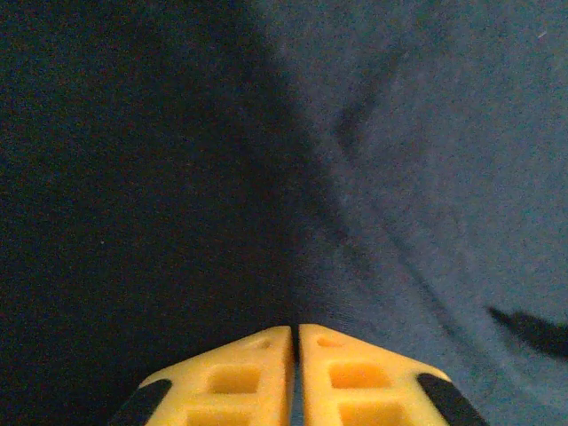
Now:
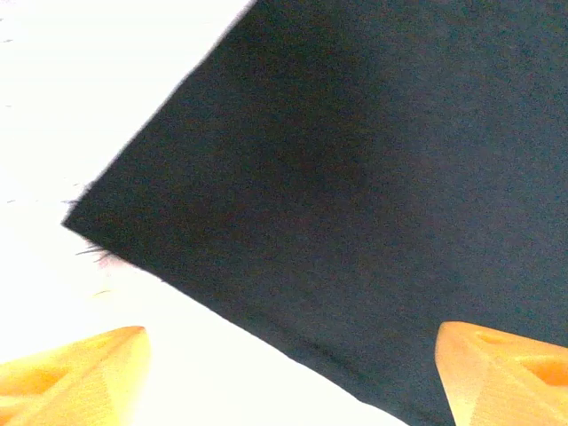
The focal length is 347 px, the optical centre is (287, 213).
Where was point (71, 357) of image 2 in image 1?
on the gripper
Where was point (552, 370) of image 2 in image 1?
on the gripper
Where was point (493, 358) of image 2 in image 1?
on the gripper
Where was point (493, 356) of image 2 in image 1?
on the gripper
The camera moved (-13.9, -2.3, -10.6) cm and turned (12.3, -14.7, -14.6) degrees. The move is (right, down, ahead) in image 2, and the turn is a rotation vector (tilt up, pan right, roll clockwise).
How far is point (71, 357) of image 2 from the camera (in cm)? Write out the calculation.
In image 1: it moves with the camera, so can't triangulate
Depth by eye ≈ 7.3 cm
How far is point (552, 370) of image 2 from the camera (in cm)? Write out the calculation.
In image 1: it moves with the camera, so can't triangulate
Depth by eye ≈ 7.1 cm
